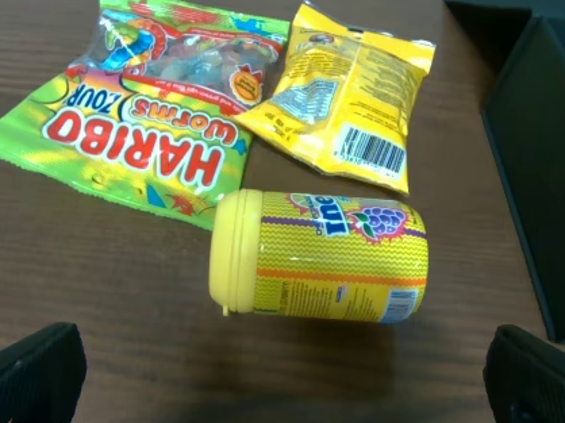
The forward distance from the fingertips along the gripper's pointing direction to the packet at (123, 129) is 181 mm.
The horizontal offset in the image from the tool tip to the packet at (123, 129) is 95 mm to the left.
